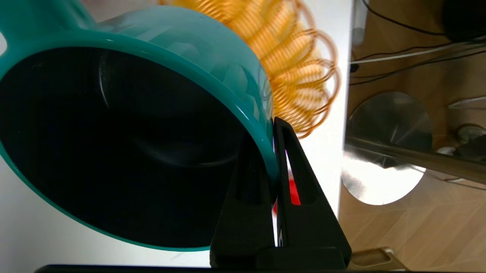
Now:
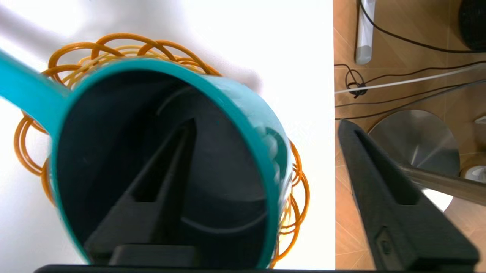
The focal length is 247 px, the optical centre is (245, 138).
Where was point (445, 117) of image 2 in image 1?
[423, 101]
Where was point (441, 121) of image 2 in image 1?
[419, 104]
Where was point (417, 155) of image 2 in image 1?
[396, 133]
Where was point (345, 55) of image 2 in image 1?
hidden
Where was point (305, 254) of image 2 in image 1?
[319, 153]
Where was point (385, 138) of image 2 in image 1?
[370, 116]
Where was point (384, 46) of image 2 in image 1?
[375, 30]
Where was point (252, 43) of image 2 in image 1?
out of view
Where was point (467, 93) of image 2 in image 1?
[443, 80]
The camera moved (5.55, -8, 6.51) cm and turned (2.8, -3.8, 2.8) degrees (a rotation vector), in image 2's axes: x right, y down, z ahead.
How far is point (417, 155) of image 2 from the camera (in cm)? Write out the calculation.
Match in image 1: (396, 133)
Lens distortion: small
Corrected for the turn = (396, 133) rotated by (-2.8, 3.8, -2.8) degrees = (419, 137)
Shift in y = 137 − 155 = -18 px
Pixels from centre = 137 − 138 = -1 px
Depth = (focal length × move down − pixels from centre × move ahead) / shift = (247 × (-8) − (-1) × 6.51) / (-18) = (-1976 − (-6.51)) / (-18) = -1969.49 / (-18) = 109.4 cm
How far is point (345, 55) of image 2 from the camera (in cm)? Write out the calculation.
Match in image 1: hidden, so can't triangulate
Depth ≈ 98.3 cm
